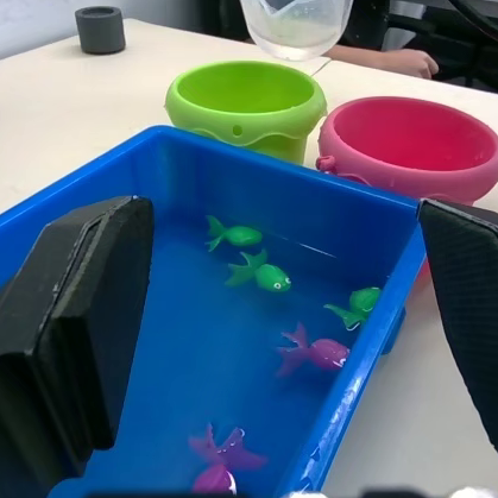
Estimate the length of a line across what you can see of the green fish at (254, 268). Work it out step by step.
True size ≈ 3.7 cm
Edges: (229, 265), (284, 273)
Size in pixels = √((284 − 229)² + (273 − 265)²) = 56 px
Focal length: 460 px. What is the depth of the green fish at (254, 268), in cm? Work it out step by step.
Depth = focal length × true size ÷ size in pixels = 460 × 3.7 ÷ 56 = 30.4 cm
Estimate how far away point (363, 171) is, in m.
0.28
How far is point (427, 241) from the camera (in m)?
0.10
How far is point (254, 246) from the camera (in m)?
0.32
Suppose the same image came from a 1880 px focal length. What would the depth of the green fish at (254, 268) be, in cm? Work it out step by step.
Depth = focal length × true size ÷ size in pixels = 1880 × 3.7 ÷ 56 = 124.2 cm
